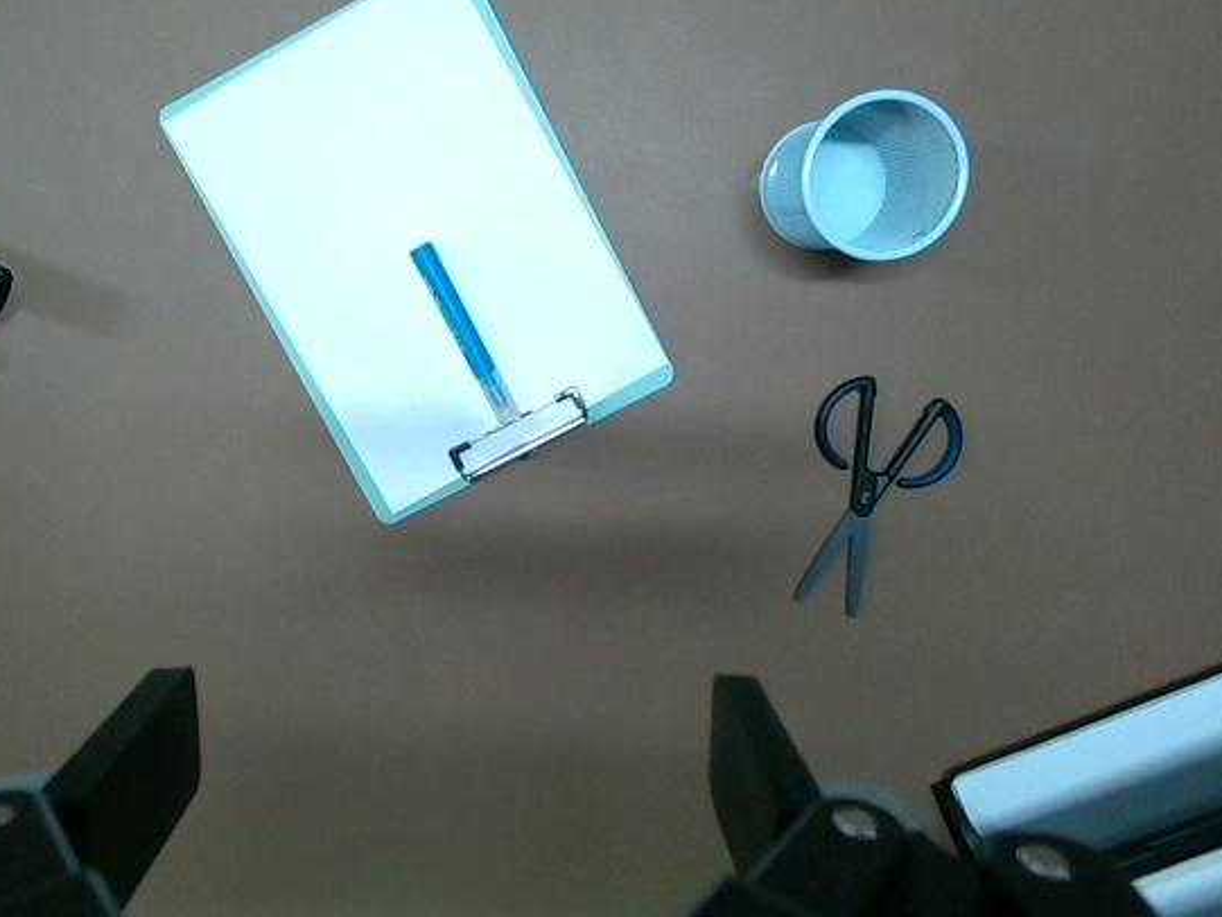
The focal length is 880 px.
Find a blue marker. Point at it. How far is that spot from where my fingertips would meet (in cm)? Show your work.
Where the fingertips would meet: at (462, 697), depth: about 16.4 cm
Blue marker: at (428, 260), depth: about 55.7 cm
Forward = object depth - fingertip depth = 55.7 - 16.4 = 39.3 cm
Right of the fingertips: about -4.8 cm
Down from the fingertips: about -13.5 cm
Total distance = sqrt(forward^2 + right^2 + down^2) = sqrt(39.3^2 + (-4.8)^2 + (-13.5)^2) = 41.8 cm
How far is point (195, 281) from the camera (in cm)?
57.6
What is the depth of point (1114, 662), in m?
0.593
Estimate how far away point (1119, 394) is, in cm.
57.0
